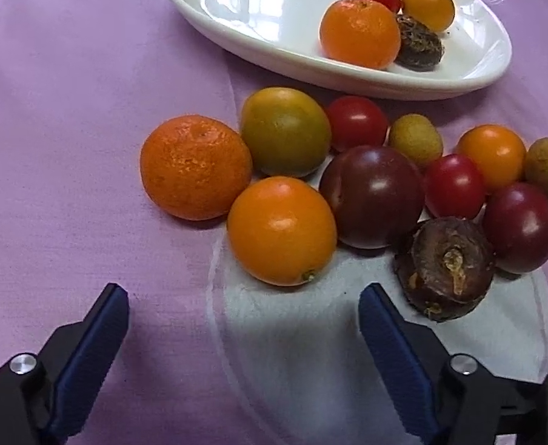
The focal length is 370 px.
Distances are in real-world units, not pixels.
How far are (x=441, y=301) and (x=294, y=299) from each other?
0.054 meters

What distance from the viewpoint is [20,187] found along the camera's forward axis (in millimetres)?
148

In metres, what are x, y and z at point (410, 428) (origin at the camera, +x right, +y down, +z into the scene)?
(0.032, 0.048, 0.073)

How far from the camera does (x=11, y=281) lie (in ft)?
0.414

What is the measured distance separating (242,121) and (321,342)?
0.092 meters

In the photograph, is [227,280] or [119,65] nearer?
[227,280]

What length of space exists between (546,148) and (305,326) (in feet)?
0.415

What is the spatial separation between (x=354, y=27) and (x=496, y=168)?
0.099 meters

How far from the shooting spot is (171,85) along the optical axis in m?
0.188

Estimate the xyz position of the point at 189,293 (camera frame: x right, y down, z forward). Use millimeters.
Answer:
(-31, 27, 134)

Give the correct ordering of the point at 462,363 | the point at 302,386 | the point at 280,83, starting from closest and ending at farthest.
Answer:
1. the point at 462,363
2. the point at 302,386
3. the point at 280,83

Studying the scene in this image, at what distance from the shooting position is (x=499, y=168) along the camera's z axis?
14.7 cm

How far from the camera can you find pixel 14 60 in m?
0.195

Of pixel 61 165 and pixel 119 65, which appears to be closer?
pixel 61 165

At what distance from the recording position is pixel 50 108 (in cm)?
17.4

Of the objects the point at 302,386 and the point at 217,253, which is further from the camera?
the point at 217,253

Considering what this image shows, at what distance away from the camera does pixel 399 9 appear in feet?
0.746

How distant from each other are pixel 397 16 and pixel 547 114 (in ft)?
0.443

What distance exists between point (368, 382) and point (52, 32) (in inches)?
11.51

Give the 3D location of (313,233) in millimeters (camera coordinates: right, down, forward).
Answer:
(13, 4, 120)

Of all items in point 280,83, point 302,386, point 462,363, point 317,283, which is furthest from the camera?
point 280,83

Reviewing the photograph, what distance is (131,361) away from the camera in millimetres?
118

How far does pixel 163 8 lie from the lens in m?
0.233
